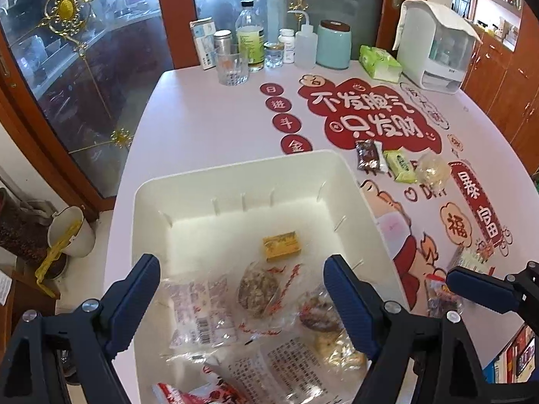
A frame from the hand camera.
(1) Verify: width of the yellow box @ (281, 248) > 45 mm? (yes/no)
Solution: no
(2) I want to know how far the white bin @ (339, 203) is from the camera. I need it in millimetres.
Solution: 277 mm
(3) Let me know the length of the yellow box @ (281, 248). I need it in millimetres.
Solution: 44 mm
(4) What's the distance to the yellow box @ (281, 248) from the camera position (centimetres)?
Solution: 27.1 cm
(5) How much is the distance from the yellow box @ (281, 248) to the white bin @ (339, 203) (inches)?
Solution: 3.6 in
